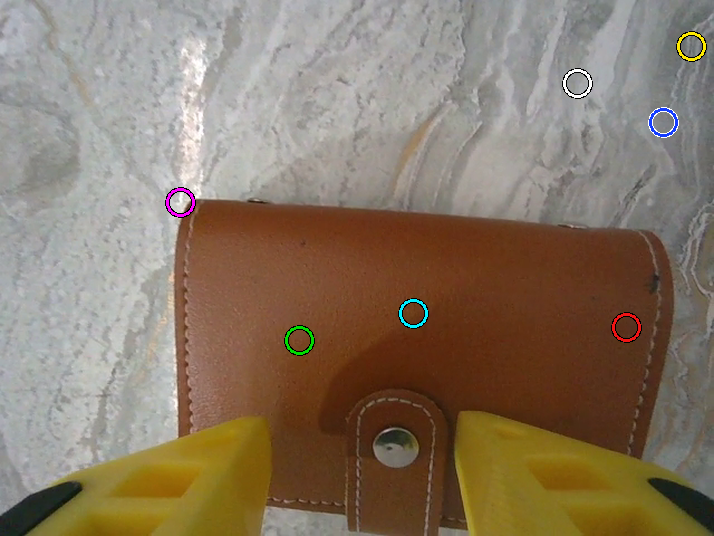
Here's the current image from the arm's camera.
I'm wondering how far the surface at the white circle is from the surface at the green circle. 0.093m or so.
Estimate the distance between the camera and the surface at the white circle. About 0.109m from the camera.
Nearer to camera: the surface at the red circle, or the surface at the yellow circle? The surface at the red circle is nearer.
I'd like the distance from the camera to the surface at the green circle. 0.089m or so.
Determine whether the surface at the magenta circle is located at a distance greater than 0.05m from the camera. yes
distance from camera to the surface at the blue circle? Maybe 0.107m.
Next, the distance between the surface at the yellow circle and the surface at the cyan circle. They're about 0.097m apart.
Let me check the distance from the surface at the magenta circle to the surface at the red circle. That's roughly 0.111m.
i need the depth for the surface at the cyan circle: 0.086m from the camera.
